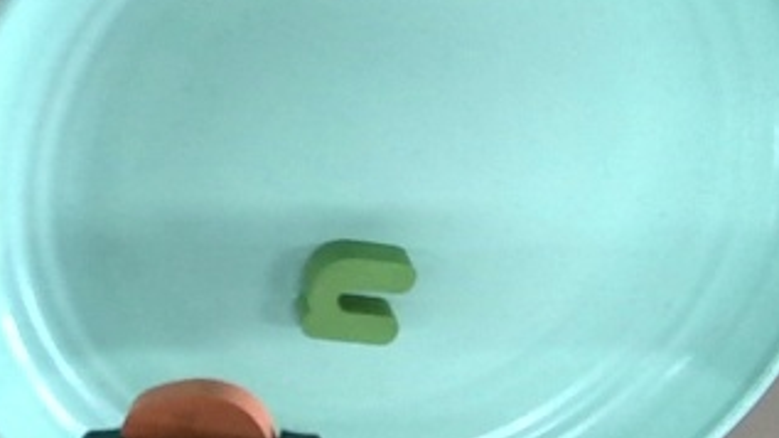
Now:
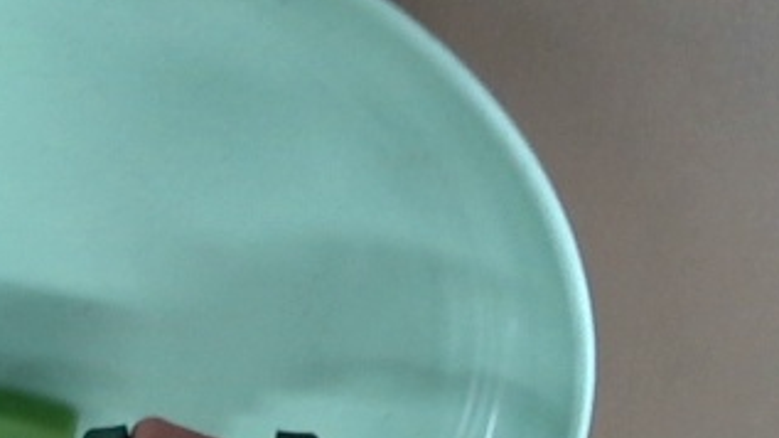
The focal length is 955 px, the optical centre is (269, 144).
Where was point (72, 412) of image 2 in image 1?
[405, 254]
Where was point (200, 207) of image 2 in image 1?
[512, 48]
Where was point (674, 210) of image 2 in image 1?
out of view
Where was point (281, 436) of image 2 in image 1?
on the gripper
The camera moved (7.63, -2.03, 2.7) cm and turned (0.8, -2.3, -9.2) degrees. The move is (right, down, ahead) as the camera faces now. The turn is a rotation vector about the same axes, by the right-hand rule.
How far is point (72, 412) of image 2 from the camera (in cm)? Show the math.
Same point in image 1: (405, 254)
Lens distortion: small
With the camera's turn undone = (405, 254) rotated by (-0.8, 2.3, 9.2) degrees = (424, 292)
Parallax in x = 424 − 72 = 352 px
Pixels from centre = 424 − 269 = 155 px
Depth = (focal length × move right − pixels from centre × move ahead) / parallax = (955 × 7.63 − 155 × 2.7) / 352 = (7286.65 − 418.5) / 352 = 6868.15 / 352 = 19.5 cm
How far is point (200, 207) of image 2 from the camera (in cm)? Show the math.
Same point in image 1: (512, 48)
Lens distortion: small
With the camera's turn undone = (512, 48) rotated by (-0.8, 2.3, 9.2) degrees = (564, 104)
Parallax in x = 564 − 200 = 364 px
Pixels from centre = 564 − 269 = 295 px
Depth = (focal length × move right − pixels from centre × move ahead) / parallax = (955 × 7.63 − 295 × 2.7) / 364 = (7286.65 − 796.5) / 364 = 6490.15 / 364 = 17.8 cm
